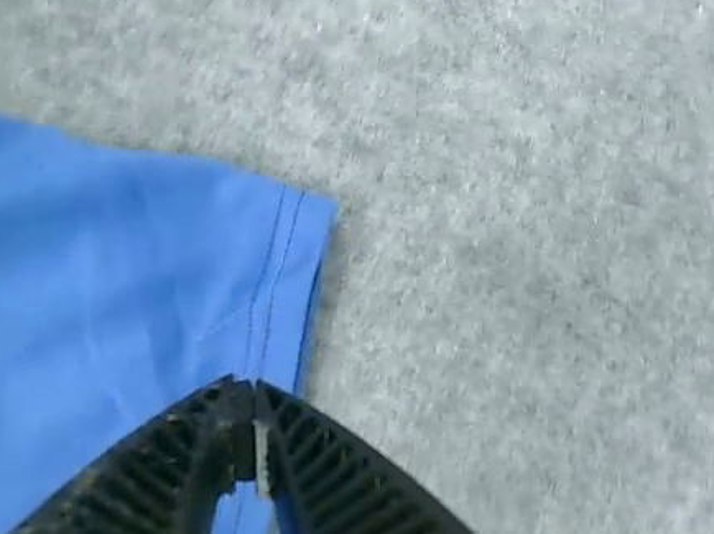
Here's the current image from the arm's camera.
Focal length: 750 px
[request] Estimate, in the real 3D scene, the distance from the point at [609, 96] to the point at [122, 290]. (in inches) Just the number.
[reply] 7.5
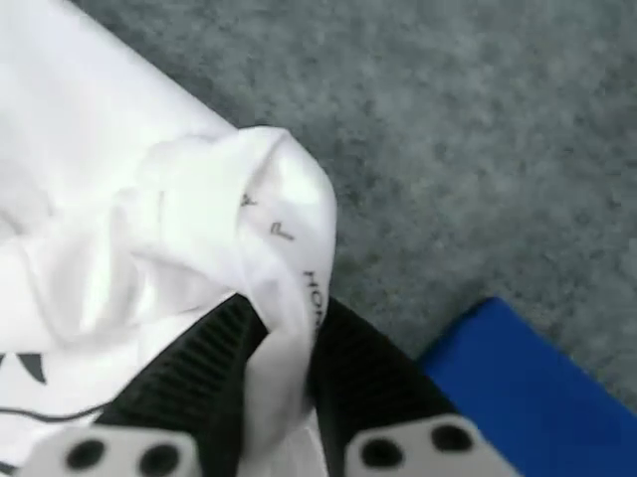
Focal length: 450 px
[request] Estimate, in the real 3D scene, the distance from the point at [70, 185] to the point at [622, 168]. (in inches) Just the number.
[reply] 6.4
